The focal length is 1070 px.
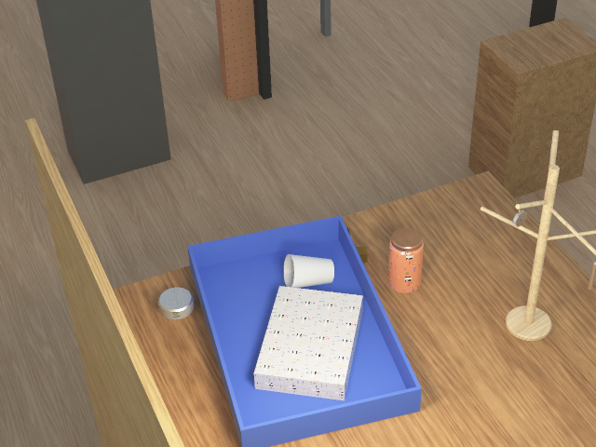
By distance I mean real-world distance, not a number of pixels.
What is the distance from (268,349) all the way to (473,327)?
500 mm

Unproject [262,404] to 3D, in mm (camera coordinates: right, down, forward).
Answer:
(-80, 402, 2376)

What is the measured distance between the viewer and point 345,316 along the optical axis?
8.196ft

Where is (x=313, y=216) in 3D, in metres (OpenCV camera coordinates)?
(0.058, -0.026, 4.024)

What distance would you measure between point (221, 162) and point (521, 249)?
71.02 inches

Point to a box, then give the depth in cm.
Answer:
[309,343], 243.7 cm

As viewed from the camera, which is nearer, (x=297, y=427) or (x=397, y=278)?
(x=297, y=427)

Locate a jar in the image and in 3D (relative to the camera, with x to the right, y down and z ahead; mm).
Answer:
(405, 260), at (257, 88, 2557)

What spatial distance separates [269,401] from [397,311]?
412 mm

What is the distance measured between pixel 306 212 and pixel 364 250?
134.4 cm

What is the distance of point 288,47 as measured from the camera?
4930 mm

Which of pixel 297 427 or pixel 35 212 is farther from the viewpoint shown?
pixel 35 212

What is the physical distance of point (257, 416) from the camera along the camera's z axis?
2.350 meters

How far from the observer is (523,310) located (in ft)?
8.405

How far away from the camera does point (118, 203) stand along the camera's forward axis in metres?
4.112

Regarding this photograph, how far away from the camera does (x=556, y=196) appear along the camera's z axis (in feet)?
13.364

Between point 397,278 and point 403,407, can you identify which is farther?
point 397,278

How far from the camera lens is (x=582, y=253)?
3.831 m

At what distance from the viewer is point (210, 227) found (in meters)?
3.991
